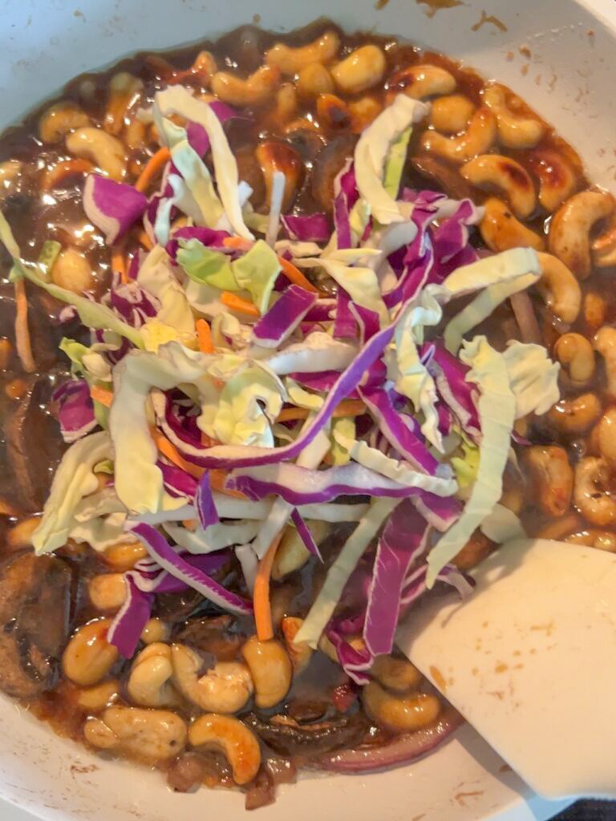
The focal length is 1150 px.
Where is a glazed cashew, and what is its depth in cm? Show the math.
Position in the image: (138, 733)
Edges: (83, 727), (185, 738)
Size in pixels = √((185 - 83)² + (738 - 727)²) = 103 px
Actual size ≈ 2.6 cm
Distance = focal length × actual size / size in pixels = 1150 × 2.6 / 103 = 29.0 cm
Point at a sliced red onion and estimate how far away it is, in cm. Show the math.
Position in the image: (395, 748)
Edges: (320, 767), (464, 721)
Size in pixels = √((464 - 320)² + (767 - 721)²) = 151 px
Actual size ≈ 3.9 cm
Distance = focal length × actual size / size in pixels = 1150 × 3.9 / 151 = 29.7 cm
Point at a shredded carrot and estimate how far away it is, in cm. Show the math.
Position in the image: (265, 592)
Edges: (261, 641), (279, 533)
Size in pixels = √((279 - 261)² + (641 - 533)²) = 109 px
Actual size ≈ 2.8 cm
Distance = focal length × actual size / size in pixels = 1150 × 2.8 / 109 = 29.5 cm
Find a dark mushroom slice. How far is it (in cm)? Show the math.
Position in the image: (307, 734)
Edges: (248, 725), (363, 734)
Size in pixels = √((363 - 248)² + (734 - 725)²) = 115 px
Actual size ≈ 3.0 cm
Distance = focal length × actual size / size in pixels = 1150 × 3.0 / 115 = 30.0 cm
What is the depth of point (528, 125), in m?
0.323
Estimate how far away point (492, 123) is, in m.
0.322
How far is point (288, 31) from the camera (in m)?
0.331
